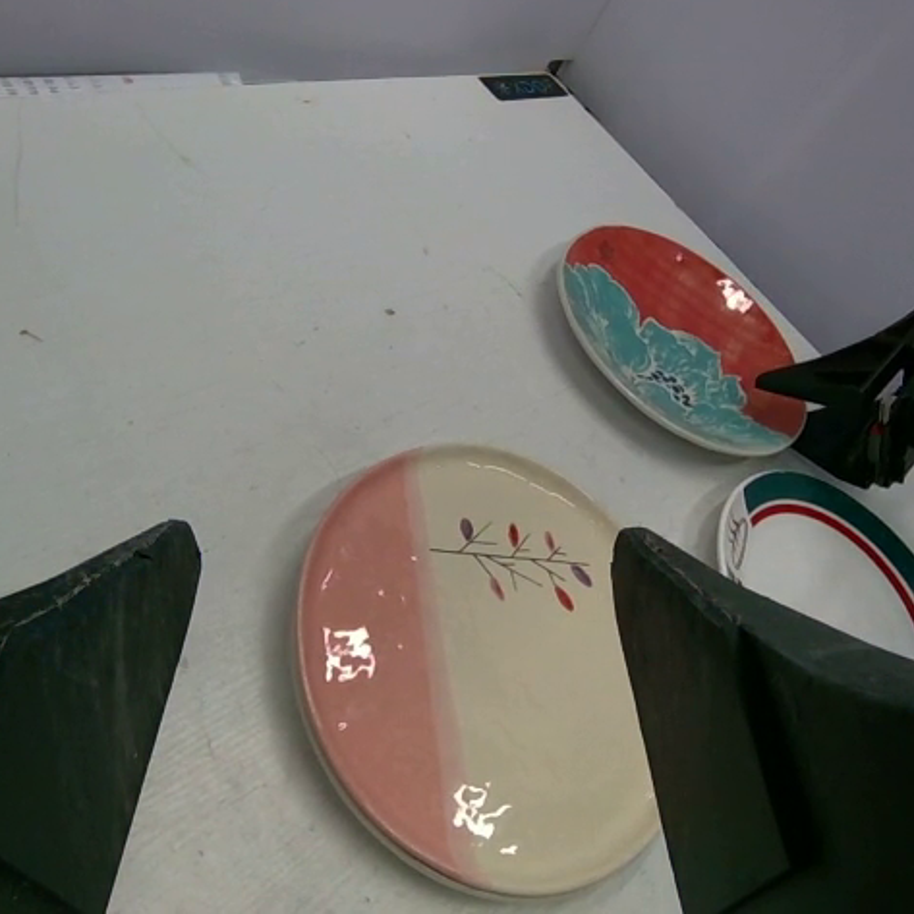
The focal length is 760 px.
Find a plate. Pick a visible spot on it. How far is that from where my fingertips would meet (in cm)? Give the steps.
Where the fingertips would meet: pixel (400, 543), depth ≈ 14.9 cm
Plate: pixel (663, 319), depth ≈ 58.3 cm
Ahead = object depth - fingertip depth = 58.3 - 14.9 = 43.4 cm
Right of the fingertips ≈ 18.7 cm
Down from the fingertips ≈ -12.3 cm
Straight-line distance = √(ahead² + right² + down²) = √(43.4² + 18.7² + (-12.3)²) = 48.8 cm
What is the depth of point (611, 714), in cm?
36.2
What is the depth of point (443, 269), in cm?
52.4
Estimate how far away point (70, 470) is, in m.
0.338
